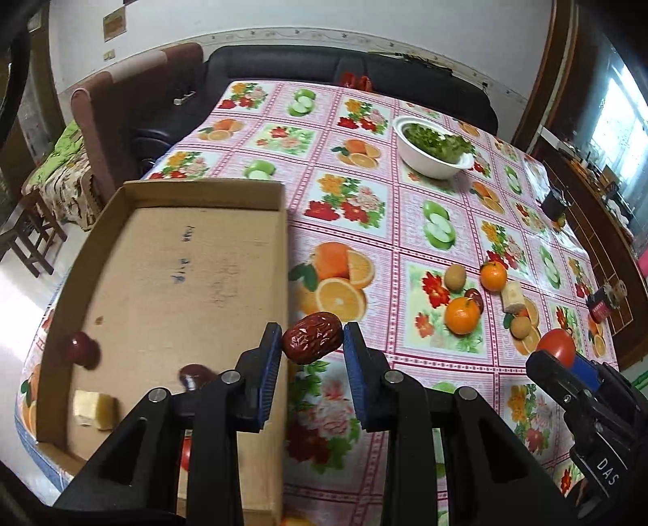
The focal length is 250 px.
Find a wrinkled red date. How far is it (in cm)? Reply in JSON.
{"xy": [311, 341], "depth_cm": 11.1}
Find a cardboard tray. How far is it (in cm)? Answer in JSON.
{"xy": [203, 190], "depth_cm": 24.8}
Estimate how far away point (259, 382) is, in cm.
7.7
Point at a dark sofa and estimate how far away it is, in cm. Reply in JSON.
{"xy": [344, 65], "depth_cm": 103.3}
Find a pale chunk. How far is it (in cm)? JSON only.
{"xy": [512, 297], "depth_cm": 20.9}
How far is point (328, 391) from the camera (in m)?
0.171
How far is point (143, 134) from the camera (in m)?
0.926
